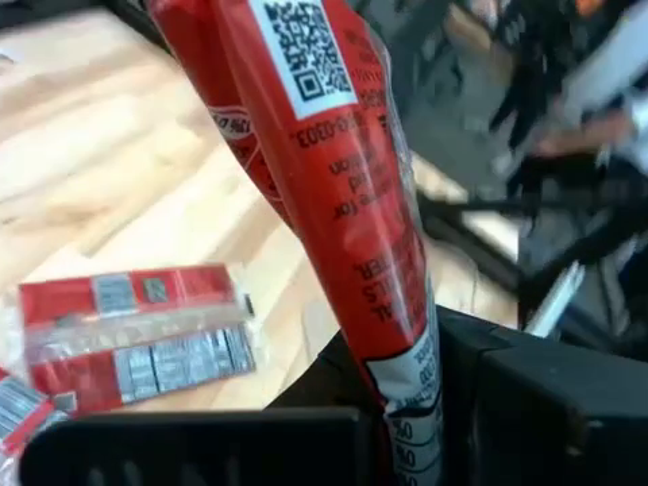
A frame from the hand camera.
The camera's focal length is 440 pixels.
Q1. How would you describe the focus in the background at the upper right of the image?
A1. The background at the upper right is noticeably blurred.

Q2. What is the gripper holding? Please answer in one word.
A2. Packet

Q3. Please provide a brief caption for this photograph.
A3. Red printed packets appear in a close view above and on a light wooden surface.

Q4. Say whether the point at x=249, y=385 sits closer to the lens than the point at x=178, y=161 does.
A4. Yes.

Q5. From the camera, how far is the point at x=108, y=45? A rough figure will do.
A5. 591 millimetres.

Q6. Do you think the printed white panel located at x=400, y=371 or the point at x=569, y=262 is closer to the camera?
A6. The printed white panel located at x=400, y=371.

Q7. Give me the range from the camera to the point at x=234, y=172. A rough figure will do.
A7. 550 millimetres.

